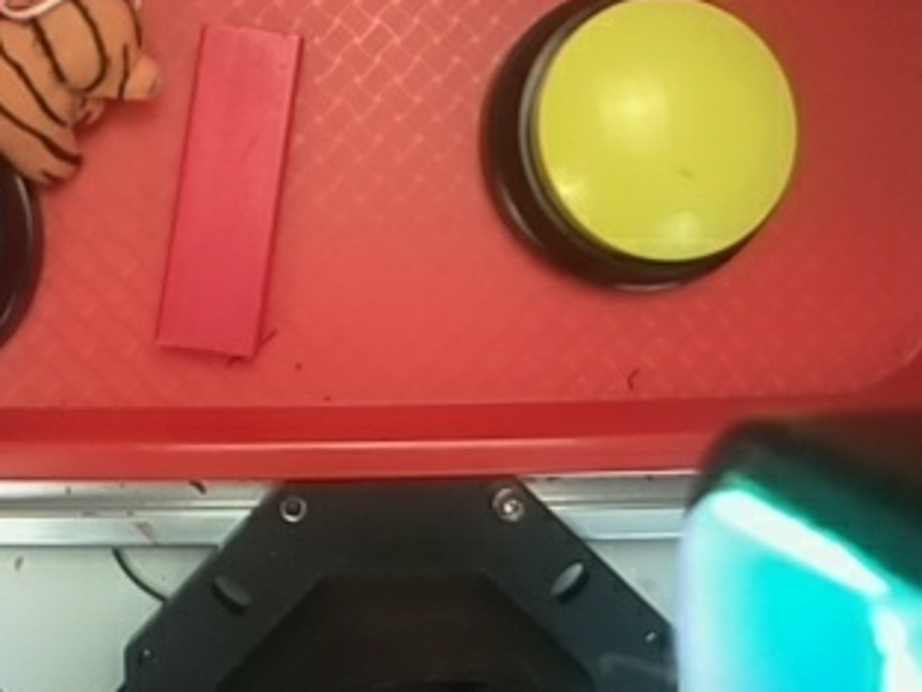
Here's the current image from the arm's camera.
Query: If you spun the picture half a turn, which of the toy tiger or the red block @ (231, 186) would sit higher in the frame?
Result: the red block
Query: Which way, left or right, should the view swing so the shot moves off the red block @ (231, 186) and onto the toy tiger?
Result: left
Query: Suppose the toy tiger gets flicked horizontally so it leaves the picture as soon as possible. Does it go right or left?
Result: left
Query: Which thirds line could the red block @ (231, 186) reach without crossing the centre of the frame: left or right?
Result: left
